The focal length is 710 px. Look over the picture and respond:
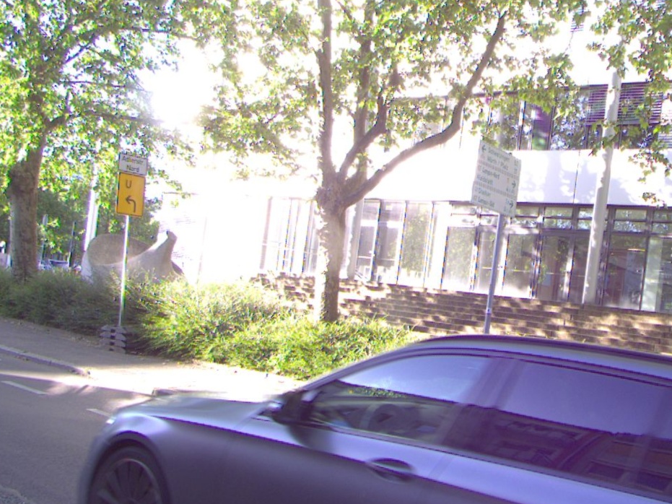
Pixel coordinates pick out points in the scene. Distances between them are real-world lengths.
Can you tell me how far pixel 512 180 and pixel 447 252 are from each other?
55.2 feet

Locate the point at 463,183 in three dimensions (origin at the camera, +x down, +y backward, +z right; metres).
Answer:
(-2.35, -25.21, 4.56)

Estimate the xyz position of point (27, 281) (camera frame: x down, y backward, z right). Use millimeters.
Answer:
(751, -18994, -7227)

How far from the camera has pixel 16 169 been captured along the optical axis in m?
18.8

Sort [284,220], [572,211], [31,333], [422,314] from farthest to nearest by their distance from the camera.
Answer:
[284,220] → [572,211] → [422,314] → [31,333]

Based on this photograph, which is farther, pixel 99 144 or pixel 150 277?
pixel 99 144

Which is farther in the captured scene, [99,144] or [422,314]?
[99,144]

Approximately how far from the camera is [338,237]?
39.8ft

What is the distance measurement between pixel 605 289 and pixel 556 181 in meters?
3.87

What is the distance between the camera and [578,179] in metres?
22.2

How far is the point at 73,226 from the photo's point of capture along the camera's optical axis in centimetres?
5466

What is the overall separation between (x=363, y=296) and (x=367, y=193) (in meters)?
9.24

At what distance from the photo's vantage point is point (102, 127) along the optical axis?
24.5 meters

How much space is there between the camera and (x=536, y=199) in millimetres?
23060

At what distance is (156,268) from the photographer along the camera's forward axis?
1719 cm

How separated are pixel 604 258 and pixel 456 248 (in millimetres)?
6192

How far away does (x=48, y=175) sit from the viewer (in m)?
20.6

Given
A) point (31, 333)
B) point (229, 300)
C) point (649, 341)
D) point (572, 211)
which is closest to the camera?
point (229, 300)

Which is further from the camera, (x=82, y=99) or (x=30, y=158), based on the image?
(x=82, y=99)

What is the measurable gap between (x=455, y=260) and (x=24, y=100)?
1409cm

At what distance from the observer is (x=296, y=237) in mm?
31030

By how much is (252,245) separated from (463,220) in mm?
10530

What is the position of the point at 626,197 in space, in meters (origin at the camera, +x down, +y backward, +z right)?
(-1.69, -20.99, 8.92)
